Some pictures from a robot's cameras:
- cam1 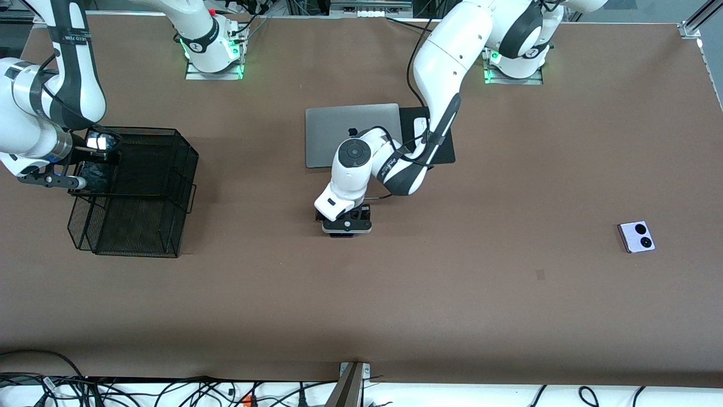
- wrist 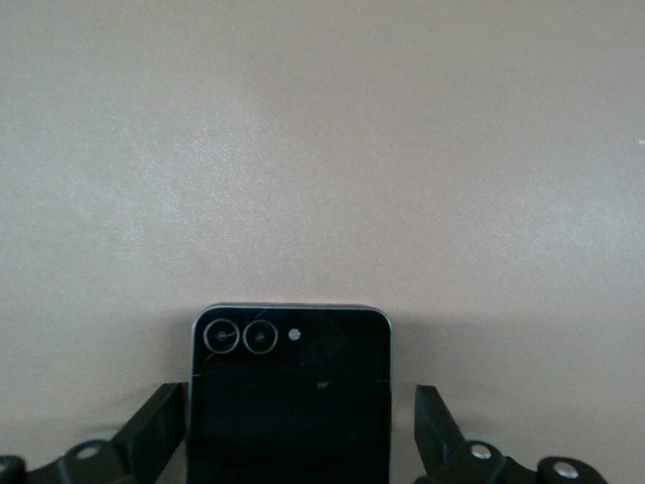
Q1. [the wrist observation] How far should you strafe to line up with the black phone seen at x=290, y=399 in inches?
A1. 0.1 left

